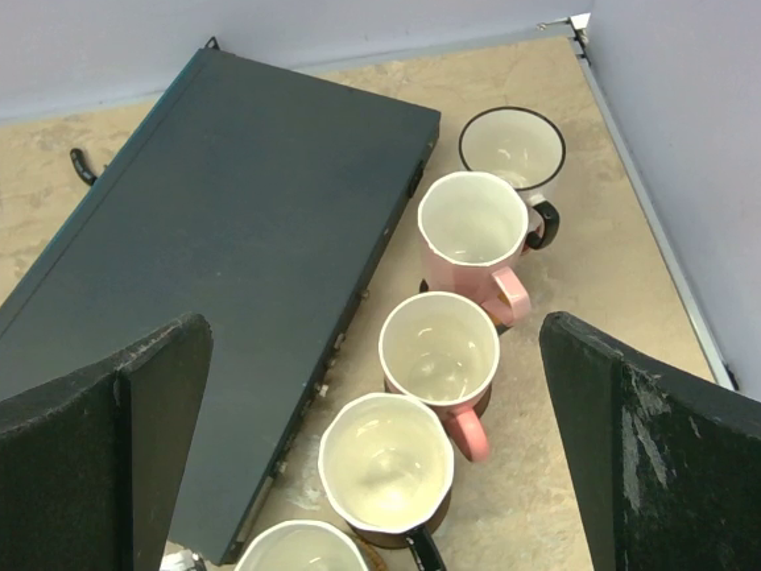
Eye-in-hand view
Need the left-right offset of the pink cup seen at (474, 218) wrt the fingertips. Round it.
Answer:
It's 0.08 meters right.
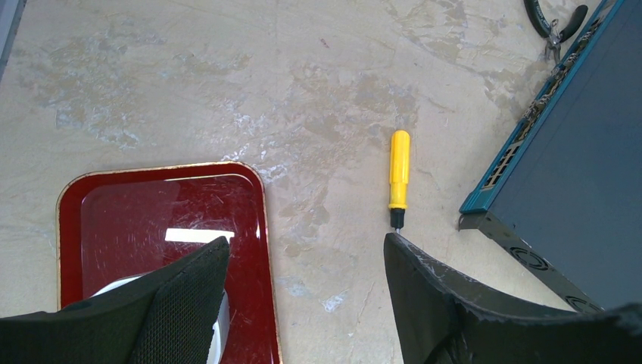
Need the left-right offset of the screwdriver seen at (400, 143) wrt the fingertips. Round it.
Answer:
It's 0.08 meters right.
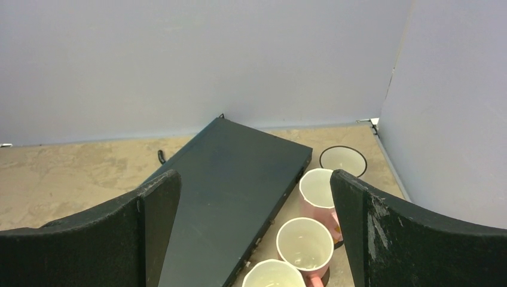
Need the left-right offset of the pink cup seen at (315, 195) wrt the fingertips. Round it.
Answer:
It's 0.10 meters right.
